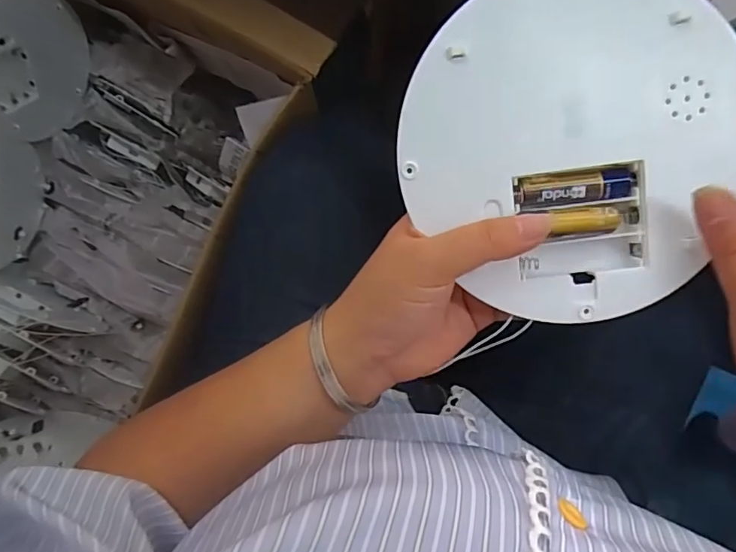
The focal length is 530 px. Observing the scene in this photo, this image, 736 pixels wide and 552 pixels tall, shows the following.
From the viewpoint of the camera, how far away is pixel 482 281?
242 mm

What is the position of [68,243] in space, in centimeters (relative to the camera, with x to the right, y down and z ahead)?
(-35.4, -3.8, 63.3)

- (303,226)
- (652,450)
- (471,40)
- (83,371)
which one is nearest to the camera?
(471,40)

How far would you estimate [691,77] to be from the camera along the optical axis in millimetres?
224

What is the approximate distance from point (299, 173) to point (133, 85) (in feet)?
1.062

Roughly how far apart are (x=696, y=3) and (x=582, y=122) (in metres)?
0.063

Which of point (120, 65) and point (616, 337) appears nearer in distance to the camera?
point (616, 337)

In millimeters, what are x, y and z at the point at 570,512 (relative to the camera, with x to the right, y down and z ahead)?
(75, 87, 189)

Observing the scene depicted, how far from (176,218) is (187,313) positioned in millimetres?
201

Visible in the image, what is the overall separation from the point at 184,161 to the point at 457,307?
0.473 metres

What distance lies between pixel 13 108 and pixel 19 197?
0.327 feet

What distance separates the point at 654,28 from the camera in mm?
223

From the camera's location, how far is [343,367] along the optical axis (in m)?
0.245

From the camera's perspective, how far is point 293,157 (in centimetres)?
43.5

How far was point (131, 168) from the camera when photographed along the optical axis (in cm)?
63.6

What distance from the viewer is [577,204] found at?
0.781ft

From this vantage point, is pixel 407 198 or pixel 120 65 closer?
pixel 407 198

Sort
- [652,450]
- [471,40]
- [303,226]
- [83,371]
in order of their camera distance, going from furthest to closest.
[83,371] > [652,450] > [303,226] > [471,40]

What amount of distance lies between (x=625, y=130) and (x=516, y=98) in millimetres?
49

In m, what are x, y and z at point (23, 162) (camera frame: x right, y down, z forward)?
(-0.376, -0.124, 0.591)

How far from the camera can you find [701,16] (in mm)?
221

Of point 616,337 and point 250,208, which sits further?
point 616,337

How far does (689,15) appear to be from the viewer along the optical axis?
0.725 feet
